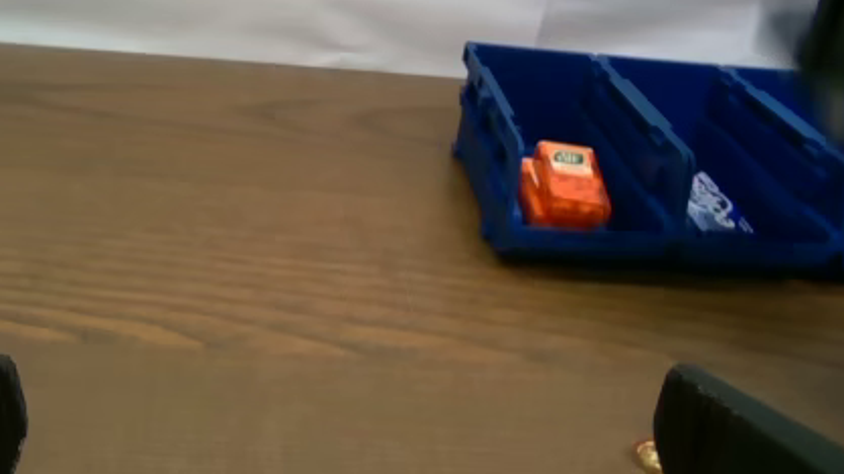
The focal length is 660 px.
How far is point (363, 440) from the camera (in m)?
0.28
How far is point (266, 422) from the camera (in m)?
0.29
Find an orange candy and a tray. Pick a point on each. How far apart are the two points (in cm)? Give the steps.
Orange candy: pixel (565, 183), depth ≈ 39.3 cm
Tray: pixel (826, 250), depth ≈ 37.4 cm
Gap across the image ≈ 15.0 cm
Depth gap = 39.3 - 37.4 = 1.9 cm
Distance = √(gap across the image² + depth gap²) = √(15.0² + 1.9²) = 15.1 cm
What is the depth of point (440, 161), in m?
0.49
